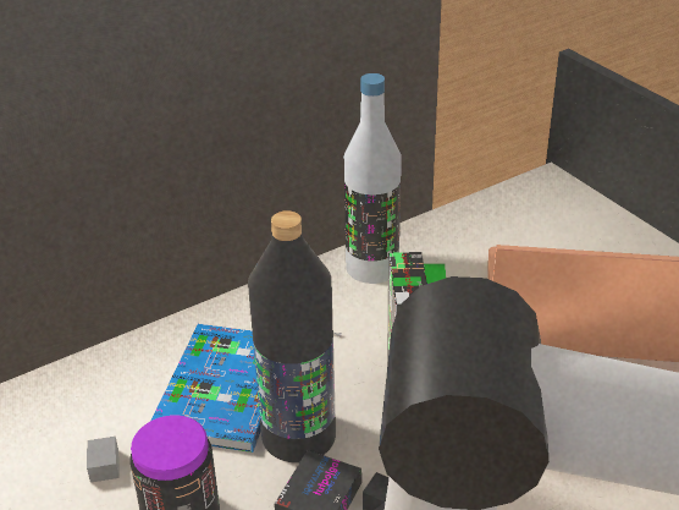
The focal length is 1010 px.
Please report the distance between the lens and the box at [318, 494]. Use millimetres. Format: JSON
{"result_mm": 1097}
How far do you reckon the jar at [175, 480] is from point [342, 355]? Use millimetres. Format: JSON
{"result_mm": 348}
Camera-to-jar at [175, 480] range? Use millimetres. Format: JSON
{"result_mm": 1020}
Estimate, in the real 3D scene, the distance from the box at [318, 494] to point [590, 305]. Use millimetres. Format: JSON
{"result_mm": 400}
I'm trying to tell which is farther from the camera, the book at [216, 387] or point [83, 344]. Format: JSON
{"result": "point [83, 344]"}
what depth is point [590, 305] at
Use millimetres. Format: JSON
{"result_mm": 1222}
